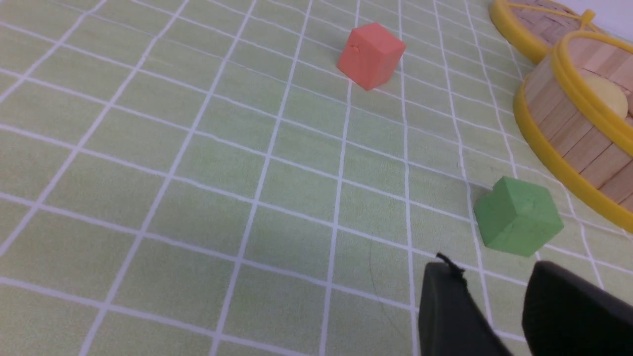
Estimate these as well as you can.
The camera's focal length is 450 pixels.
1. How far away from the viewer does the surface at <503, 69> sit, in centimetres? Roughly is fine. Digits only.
48
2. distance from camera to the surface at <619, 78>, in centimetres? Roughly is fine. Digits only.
48
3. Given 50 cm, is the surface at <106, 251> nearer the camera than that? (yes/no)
Yes.
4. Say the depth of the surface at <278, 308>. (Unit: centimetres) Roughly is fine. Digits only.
21
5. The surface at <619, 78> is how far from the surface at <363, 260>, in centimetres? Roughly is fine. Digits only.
41
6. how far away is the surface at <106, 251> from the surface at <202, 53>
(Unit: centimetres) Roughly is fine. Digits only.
17
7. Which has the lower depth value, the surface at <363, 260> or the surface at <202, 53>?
surface at <363, 260>
